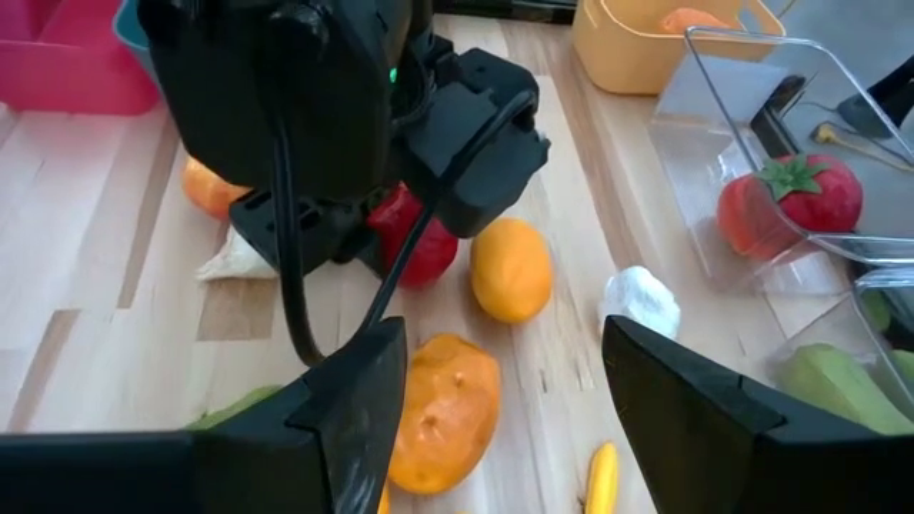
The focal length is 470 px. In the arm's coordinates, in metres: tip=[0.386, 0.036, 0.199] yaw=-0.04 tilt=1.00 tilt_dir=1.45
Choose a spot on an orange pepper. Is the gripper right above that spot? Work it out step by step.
Orange pepper: at (444, 407)
Going straight down, the gripper lands at: (441, 477)
Offset right in the picture ≈ 0.000 m
Offset up in the picture ≈ 0.032 m
Picture right, in the arm's axes = (cos(yaw), sin(yaw)) = (cos(-0.04), sin(-0.04)) = (0.999, -0.040)
Picture up, in the arm's axes = (-sin(yaw), cos(yaw)) = (0.040, 0.999)
Move = offset right · picture right + offset up · picture up = 0.000 · (0.999, -0.040) + 0.032 · (0.040, 0.999) = (0.001, 0.032) m
Target = tip + move = (0.386, 0.036) + (0.001, 0.032) = (0.387, 0.068) m
Distance to move = √(0.001² + 0.032²) = 0.032 m
Lined up (within 0.02 m)? 0.032 ≥ 0.02, so no
